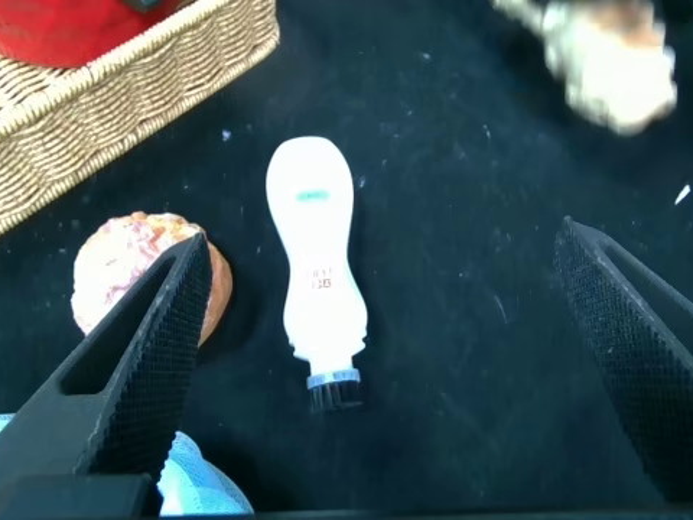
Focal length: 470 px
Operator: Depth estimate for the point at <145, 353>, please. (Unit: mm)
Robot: approx. 80 mm
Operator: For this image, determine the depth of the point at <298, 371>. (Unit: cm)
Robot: approx. 25.1 cm
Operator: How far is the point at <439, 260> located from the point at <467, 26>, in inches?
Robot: approx. 7.8 in
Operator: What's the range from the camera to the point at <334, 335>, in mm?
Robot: approx. 229 mm
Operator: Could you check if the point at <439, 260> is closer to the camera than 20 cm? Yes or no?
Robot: no
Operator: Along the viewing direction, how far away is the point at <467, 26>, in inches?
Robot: approx. 14.1 in
